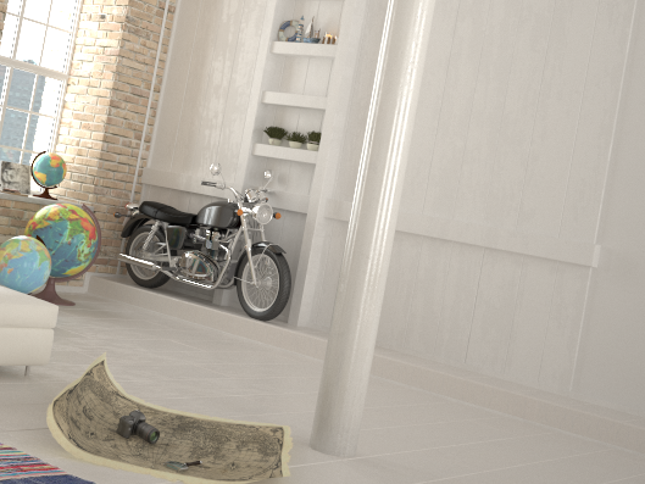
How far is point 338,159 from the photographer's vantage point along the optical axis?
9.69 meters

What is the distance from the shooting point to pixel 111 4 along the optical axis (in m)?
10.4

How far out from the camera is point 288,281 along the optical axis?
9.26m

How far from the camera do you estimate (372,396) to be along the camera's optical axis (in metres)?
7.71

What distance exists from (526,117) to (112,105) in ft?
13.0

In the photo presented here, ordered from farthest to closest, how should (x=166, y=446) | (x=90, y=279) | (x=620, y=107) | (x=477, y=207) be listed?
(x=90, y=279)
(x=477, y=207)
(x=620, y=107)
(x=166, y=446)

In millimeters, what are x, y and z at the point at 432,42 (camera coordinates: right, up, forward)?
(922, 1693, 9263)

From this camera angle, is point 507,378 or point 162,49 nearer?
point 507,378

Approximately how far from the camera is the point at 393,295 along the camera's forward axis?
9292 mm

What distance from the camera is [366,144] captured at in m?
5.60

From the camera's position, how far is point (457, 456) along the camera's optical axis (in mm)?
6232

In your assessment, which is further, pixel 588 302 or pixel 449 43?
pixel 449 43

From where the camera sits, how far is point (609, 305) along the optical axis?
8336mm

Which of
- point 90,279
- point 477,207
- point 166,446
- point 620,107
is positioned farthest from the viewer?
point 90,279

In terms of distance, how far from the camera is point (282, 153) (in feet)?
32.4

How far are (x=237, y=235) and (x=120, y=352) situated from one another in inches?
98.9

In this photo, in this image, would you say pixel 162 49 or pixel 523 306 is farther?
pixel 162 49

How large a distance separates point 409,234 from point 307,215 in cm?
94

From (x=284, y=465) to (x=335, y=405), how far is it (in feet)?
2.28

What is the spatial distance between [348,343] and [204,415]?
915 mm

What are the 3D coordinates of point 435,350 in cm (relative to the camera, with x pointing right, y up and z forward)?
(90, -86, 904)

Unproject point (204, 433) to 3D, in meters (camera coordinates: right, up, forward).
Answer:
(-0.59, -0.94, 5.43)

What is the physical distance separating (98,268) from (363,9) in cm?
360
